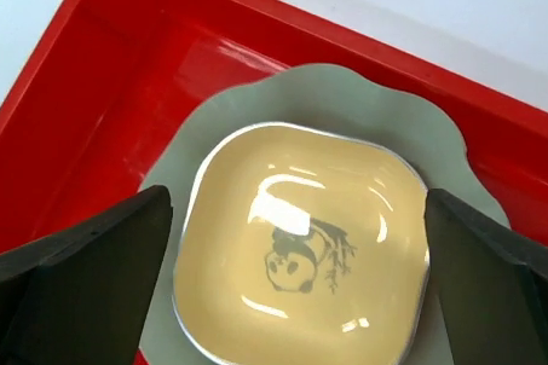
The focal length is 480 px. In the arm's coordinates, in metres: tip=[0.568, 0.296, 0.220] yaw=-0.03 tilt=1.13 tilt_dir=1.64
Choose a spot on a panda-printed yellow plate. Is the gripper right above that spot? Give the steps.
Panda-printed yellow plate: pixel (301, 264)
Going straight down, the gripper lands at: (353, 226)
Offset right in the image ≈ -0.033 m
Offset up in the image ≈ -0.022 m
Image right, in the arm's axes = (cos(yaw), sin(yaw)) = (cos(-0.03), sin(-0.03)) = (1.000, -0.030)
Image up, in the arm's axes = (-sin(yaw), cos(yaw)) = (0.030, 1.000)
Move = offset right × image right + offset up × image up = -0.033 × (1.000, -0.030) + (-0.022) × (0.030, 1.000) = (-0.034, -0.021) m
Target = tip + move = (0.568, 0.296) + (-0.034, -0.021) = (0.534, 0.275) m
Distance to move = √((-0.034)² + (-0.021)²) = 0.040 m
Lined up (within 0.02 m)? 0.040 ≥ 0.02, so no
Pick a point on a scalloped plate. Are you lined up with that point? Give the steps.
Scalloped plate: pixel (321, 97)
Going straight down, the gripper lands at: (353, 226)
Offset right in the image ≈ -0.016 m
Offset up in the image ≈ 0.079 m
Image right, in the arm's axes = (cos(yaw), sin(yaw)) = (cos(-0.03), sin(-0.03)) = (1.000, -0.030)
Image up, in the arm's axes = (-sin(yaw), cos(yaw)) = (0.030, 1.000)
Move = offset right × image right + offset up × image up = -0.016 × (1.000, -0.030) + 0.079 × (0.030, 1.000) = (-0.014, 0.079) m
Target = tip + move = (0.568, 0.296) + (-0.014, 0.079) = (0.554, 0.375) m
Distance to move = √((-0.014)² + 0.079²) = 0.080 m
Lined up (within 0.02 m)? 0.080 ≥ 0.02, so no
